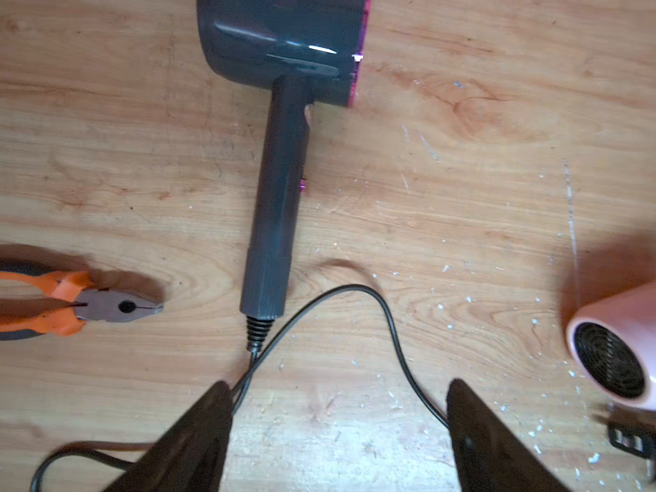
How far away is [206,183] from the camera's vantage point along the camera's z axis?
23.6 cm

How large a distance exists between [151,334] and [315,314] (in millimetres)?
131

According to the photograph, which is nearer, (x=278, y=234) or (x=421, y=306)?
(x=278, y=234)

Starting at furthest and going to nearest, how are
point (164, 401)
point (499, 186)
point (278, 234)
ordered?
1. point (499, 186)
2. point (164, 401)
3. point (278, 234)

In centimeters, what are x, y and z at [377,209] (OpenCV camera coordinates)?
(4.4, -3.0, 24.2)

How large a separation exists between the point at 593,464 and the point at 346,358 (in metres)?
0.24

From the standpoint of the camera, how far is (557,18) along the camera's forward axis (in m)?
0.26

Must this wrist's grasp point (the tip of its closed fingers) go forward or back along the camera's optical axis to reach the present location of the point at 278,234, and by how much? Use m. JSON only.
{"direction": "forward", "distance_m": 0.106}

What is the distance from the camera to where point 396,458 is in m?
0.23

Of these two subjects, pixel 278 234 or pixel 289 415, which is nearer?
pixel 278 234

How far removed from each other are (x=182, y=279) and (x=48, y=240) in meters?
0.11

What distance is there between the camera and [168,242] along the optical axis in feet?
0.76

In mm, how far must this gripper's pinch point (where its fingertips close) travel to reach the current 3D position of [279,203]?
136

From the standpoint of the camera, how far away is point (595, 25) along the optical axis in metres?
0.26

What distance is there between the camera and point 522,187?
0.818 ft

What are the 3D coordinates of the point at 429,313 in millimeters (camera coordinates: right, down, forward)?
(89, 54, 239)

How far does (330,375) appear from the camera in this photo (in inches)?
9.14

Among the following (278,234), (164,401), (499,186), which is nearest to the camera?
(278,234)

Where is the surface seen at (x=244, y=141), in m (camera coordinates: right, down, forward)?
(-0.071, -0.085, 0.239)

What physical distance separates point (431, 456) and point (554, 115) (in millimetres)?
312

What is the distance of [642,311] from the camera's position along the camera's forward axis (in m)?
0.20

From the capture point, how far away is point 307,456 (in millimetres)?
228

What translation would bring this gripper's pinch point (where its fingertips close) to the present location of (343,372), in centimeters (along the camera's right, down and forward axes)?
(1.0, 5.0, 13.6)

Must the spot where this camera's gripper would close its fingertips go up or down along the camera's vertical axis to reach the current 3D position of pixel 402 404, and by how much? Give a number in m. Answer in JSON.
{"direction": "down", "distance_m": 0.077}

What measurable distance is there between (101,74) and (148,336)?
0.689 ft

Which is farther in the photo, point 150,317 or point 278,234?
point 150,317

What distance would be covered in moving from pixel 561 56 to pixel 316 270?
1.015ft
